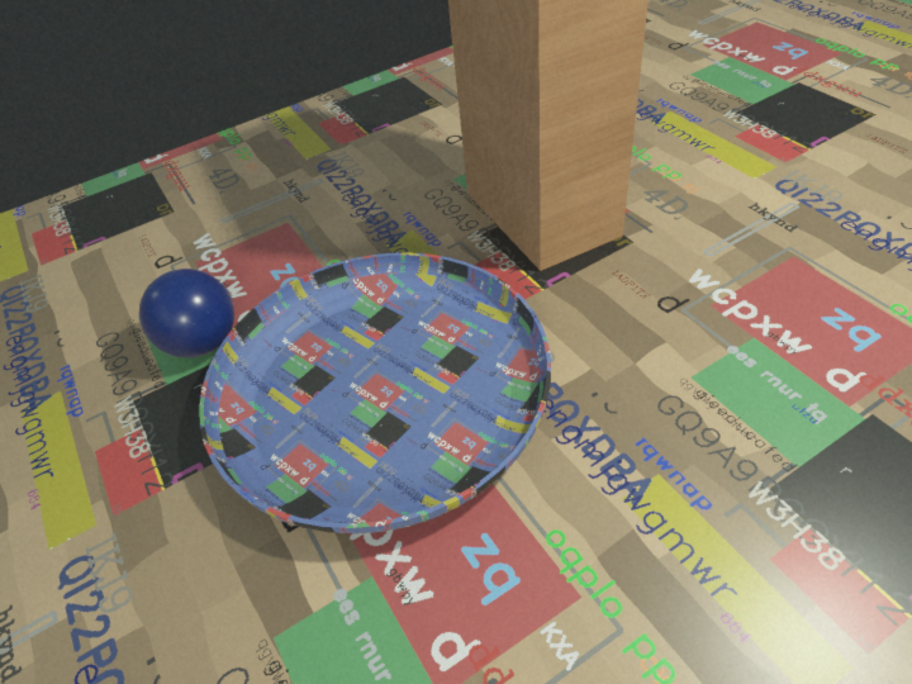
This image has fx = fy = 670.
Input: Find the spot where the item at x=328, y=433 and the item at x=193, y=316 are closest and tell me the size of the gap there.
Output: approximately 0.5 cm
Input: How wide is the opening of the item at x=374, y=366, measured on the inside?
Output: approximately 19.7 cm
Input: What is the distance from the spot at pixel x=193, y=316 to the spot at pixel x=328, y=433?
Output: approximately 11.0 cm
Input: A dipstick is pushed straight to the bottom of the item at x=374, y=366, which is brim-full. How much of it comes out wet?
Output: approximately 2.2 cm
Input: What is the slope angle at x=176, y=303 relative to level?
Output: approximately 36 degrees
